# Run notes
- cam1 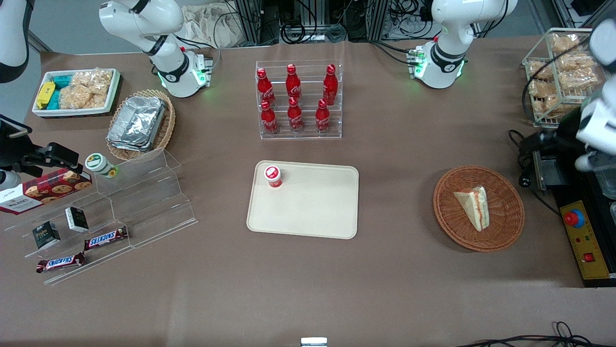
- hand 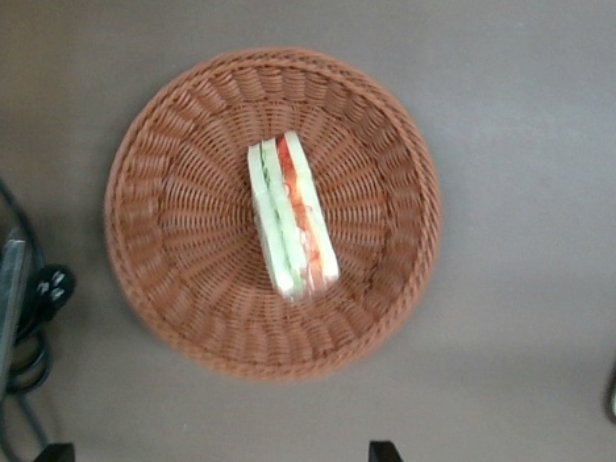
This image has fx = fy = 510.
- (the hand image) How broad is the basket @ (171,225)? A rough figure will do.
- 293 mm
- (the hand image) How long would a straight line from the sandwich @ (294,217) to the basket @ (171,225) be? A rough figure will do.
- 139 mm
